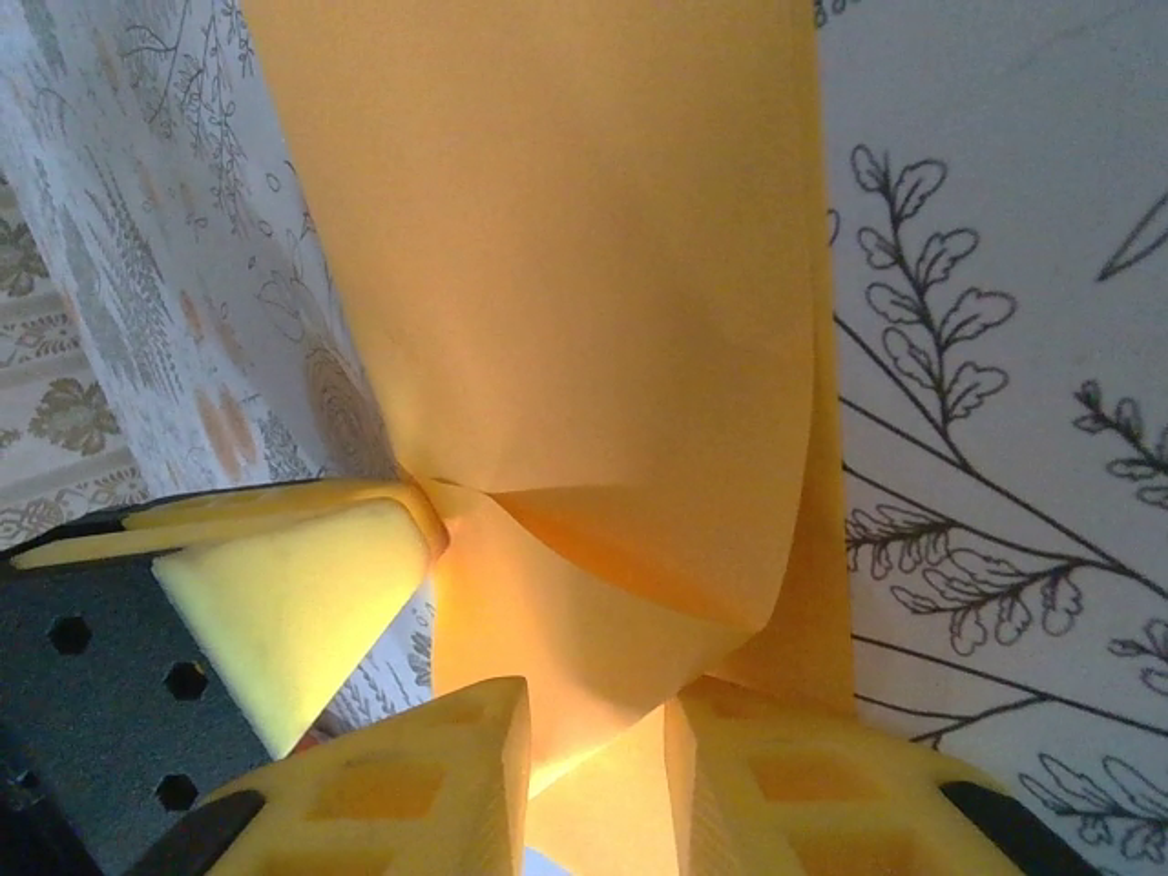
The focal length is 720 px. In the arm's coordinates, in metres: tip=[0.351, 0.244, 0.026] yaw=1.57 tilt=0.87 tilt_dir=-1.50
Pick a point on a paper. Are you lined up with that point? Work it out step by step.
Paper: at (564, 272)
Where the gripper would land if lowered straight down: (638, 680)
Gap right in the image ≈ -0.017 m
Gap up in the image ≈ 0.053 m
Image right, in the arm's axes = (cos(yaw), sin(yaw)) = (cos(1.57), sin(1.57)) = (0.001, 1.000)
Image up, in the arm's axes = (-sin(yaw), cos(yaw)) = (-1.000, 0.001)
Move = gap right × image right + gap up × image up = -0.017 × (0.001, 1.000) + 0.053 × (-1.000, 0.001) = (-0.053, -0.017) m
Goal = tip + move = (0.351, 0.244) + (-0.053, -0.017) = (0.298, 0.227) m
Length of the move = √((-0.053)² + (-0.017)²) = 0.056 m
Lined up (within 0.02 m)? 0.056 ≥ 0.02, so no
